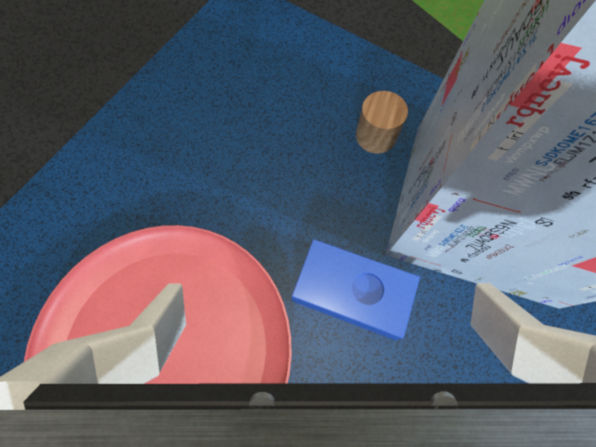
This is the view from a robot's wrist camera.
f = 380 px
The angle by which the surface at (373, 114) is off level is 0°.
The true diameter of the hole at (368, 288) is 1.8 centimeters.
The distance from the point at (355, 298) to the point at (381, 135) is 10.3 centimeters.
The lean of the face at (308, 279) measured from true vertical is 90°.
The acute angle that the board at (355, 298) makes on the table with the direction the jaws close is 21°.
